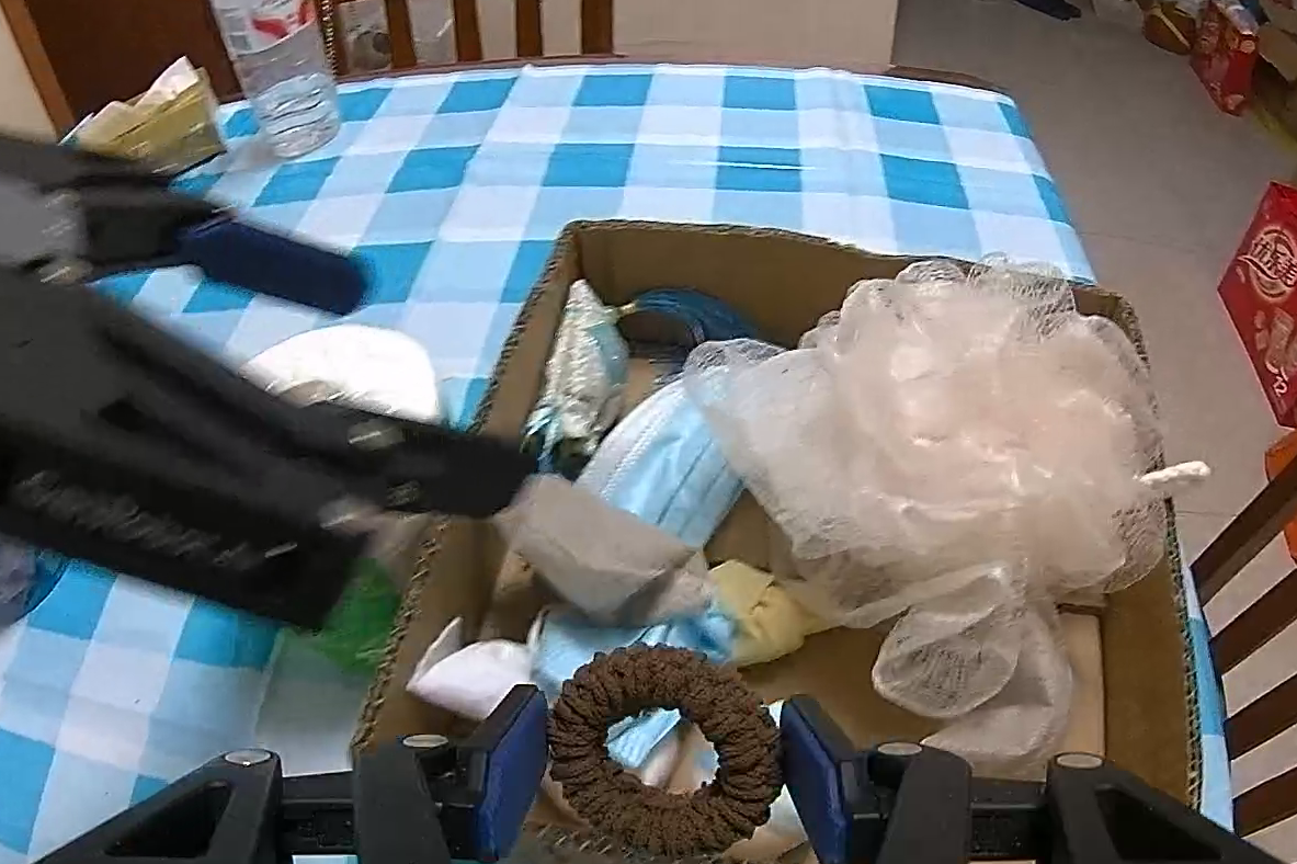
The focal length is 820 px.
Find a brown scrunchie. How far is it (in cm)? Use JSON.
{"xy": [641, 677], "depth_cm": 14.3}
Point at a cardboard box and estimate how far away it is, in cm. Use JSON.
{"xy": [782, 281], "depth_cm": 34.5}
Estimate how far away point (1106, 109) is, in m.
2.016
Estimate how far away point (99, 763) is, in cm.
29.0
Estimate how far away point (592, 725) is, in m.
0.143
